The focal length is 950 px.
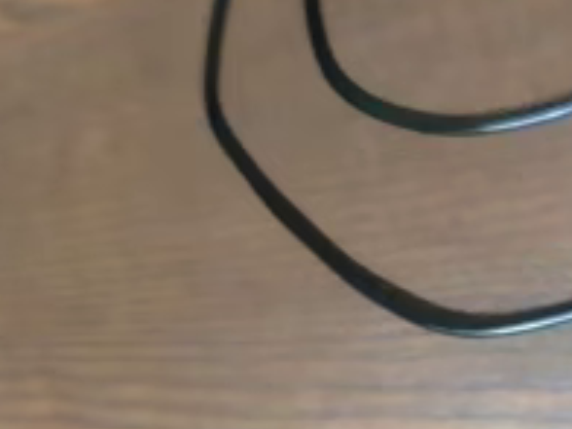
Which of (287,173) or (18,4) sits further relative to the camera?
(18,4)

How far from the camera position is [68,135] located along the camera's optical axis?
0.36 meters

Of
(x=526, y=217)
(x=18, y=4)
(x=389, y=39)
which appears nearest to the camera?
(x=526, y=217)

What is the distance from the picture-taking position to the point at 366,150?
0.962 ft

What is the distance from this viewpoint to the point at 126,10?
352mm

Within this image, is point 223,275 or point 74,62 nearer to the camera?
point 223,275

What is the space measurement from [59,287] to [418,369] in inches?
5.87

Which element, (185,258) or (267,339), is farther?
(185,258)

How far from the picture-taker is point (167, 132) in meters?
0.34

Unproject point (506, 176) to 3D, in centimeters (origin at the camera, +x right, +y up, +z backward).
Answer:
(6.3, 1.1, -26.8)

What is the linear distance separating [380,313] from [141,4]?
0.15 metres

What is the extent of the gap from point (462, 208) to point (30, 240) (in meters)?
0.18

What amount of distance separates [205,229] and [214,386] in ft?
0.17

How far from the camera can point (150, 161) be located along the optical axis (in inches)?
13.42

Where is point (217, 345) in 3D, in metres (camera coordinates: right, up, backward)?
(-0.022, -0.044, -0.318)

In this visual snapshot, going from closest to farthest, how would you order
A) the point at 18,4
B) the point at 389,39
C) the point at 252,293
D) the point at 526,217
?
the point at 526,217
the point at 389,39
the point at 252,293
the point at 18,4

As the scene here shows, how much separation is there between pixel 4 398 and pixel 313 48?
0.18 metres

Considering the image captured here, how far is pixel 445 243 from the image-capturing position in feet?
0.91

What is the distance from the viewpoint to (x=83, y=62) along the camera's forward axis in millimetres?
362

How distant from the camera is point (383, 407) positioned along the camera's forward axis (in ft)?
0.93

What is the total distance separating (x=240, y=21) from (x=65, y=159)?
91mm

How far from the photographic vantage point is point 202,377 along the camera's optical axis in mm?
321

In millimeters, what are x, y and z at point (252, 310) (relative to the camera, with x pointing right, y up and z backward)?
(-10, -31, -311)
